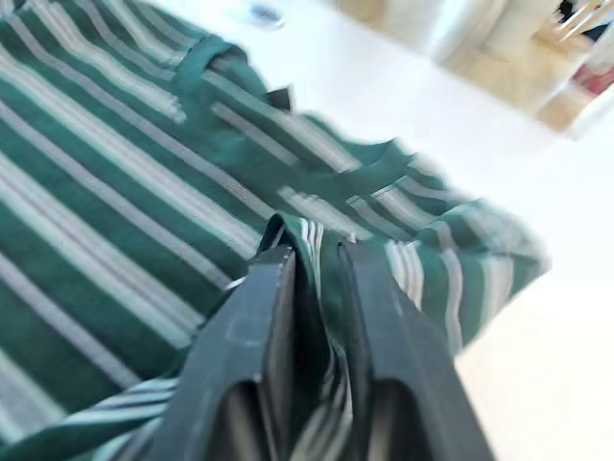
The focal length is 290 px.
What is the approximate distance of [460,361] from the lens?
4.73 inches

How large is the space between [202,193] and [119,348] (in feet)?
0.225

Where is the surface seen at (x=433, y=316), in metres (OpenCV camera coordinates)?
(0.048, 0.028, 0.114)

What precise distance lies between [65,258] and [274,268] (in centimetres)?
7.1

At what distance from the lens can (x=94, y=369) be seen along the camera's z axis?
80 millimetres

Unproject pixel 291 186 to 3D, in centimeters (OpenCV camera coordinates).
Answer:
(-1.0, -2.9, 14.7)

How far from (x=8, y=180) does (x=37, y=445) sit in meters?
0.093

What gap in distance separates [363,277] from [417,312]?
0.015m

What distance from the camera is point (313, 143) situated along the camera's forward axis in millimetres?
166

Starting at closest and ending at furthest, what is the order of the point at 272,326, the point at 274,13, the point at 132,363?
the point at 272,326 < the point at 132,363 < the point at 274,13

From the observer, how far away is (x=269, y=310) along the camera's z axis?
6.4cm

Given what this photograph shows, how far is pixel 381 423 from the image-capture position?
0.184 feet

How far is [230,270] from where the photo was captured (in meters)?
0.109

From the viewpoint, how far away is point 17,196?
10.2 centimetres

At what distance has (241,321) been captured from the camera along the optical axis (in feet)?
0.209

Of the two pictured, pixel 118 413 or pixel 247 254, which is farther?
pixel 247 254

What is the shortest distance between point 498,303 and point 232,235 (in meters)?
0.117

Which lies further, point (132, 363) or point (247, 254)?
point (247, 254)

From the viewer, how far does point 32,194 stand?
10.4cm

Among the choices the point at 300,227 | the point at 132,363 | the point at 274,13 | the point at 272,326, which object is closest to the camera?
the point at 272,326

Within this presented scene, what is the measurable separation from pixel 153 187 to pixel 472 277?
5.43 inches

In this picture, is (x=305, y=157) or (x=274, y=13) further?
(x=274, y=13)

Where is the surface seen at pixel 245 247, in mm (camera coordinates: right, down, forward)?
(-26, 1, 117)
